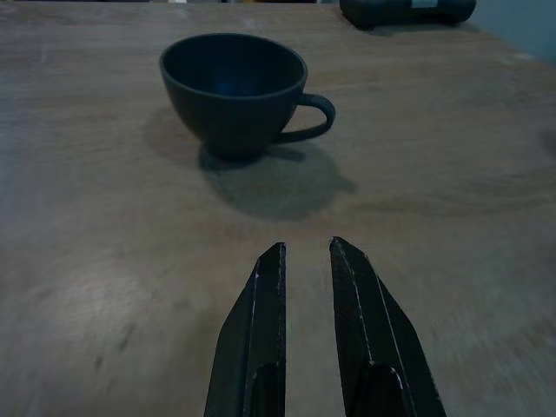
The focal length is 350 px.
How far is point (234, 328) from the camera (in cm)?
7.2
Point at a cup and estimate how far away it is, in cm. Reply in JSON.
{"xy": [234, 86], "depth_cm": 27.9}
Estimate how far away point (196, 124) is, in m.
0.233
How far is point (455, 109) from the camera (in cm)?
35.2
